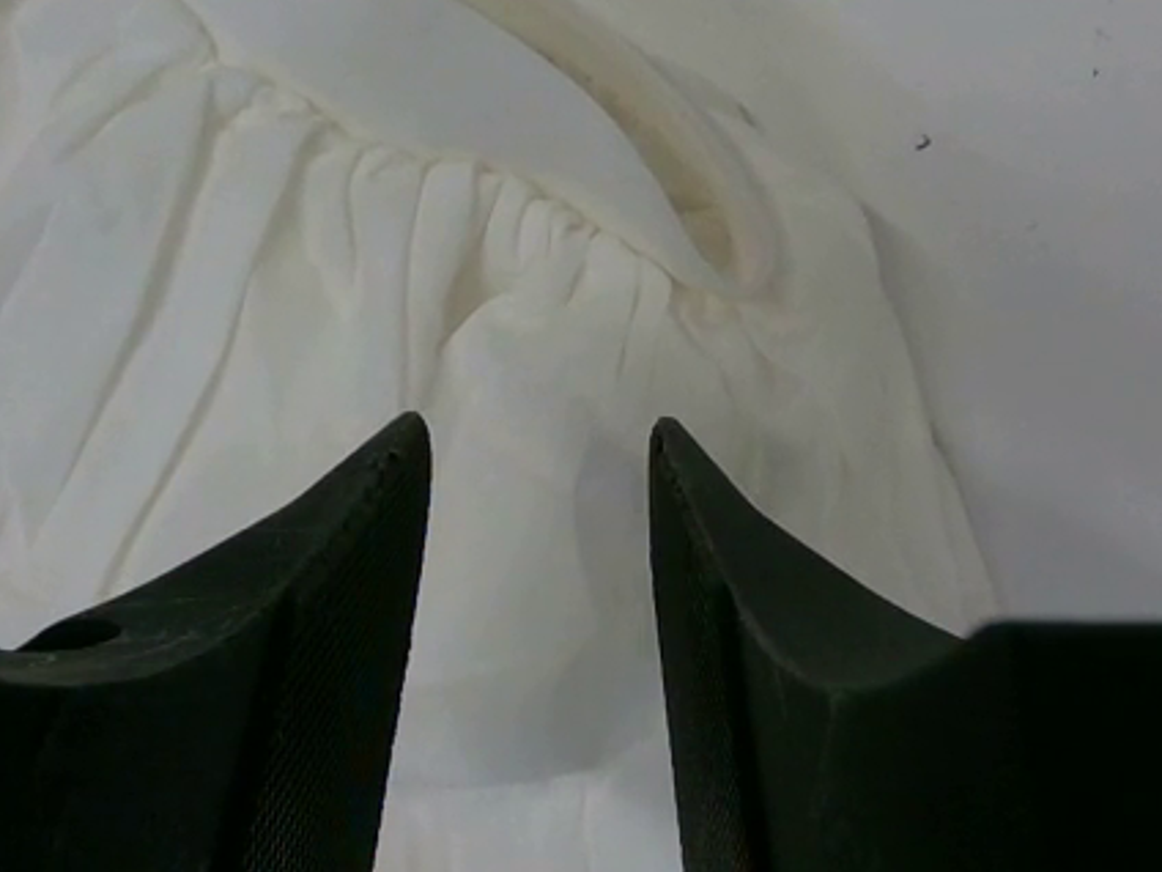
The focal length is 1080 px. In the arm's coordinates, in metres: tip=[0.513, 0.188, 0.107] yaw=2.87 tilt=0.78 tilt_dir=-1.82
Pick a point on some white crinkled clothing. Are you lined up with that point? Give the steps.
White crinkled clothing: pixel (100, 187)
Spot straight below the gripper: (554, 380)
Offset right in the image: about -0.081 m
Offset up in the image: about 0.036 m
Image right, in the arm's axes = (cos(yaw), sin(yaw)) = (cos(2.87), sin(2.87)) = (-0.963, 0.268)
Image up, in the arm's axes = (-sin(yaw), cos(yaw)) = (-0.268, -0.963)
Move = offset right * image right + offset up * image up = -0.081 * (-0.963, 0.268) + 0.036 * (-0.268, -0.963) = (0.068, -0.056) m
New position = tip + move = (0.513, 0.188) + (0.068, -0.056) = (0.581, 0.132) m
Length of the move = sqrt(0.068^2 + (-0.056)^2) = 0.088 m
Lined up (within 0.02 m)? 0.088 >= 0.02, so no
